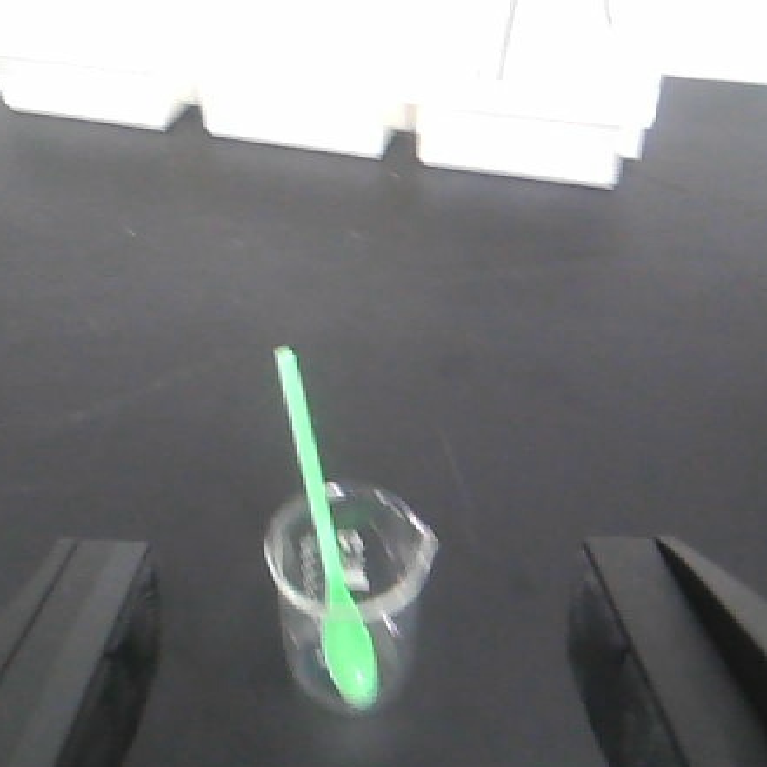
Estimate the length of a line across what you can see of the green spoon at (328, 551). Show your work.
Real size ≈ 12.1 cm
Edge pixels: (288, 349), (360, 709)
Size in the image = √((360 - 288)² + (709 - 349)²) = 367 px
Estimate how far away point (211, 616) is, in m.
0.311
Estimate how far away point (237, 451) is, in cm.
37.5
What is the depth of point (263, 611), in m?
0.313
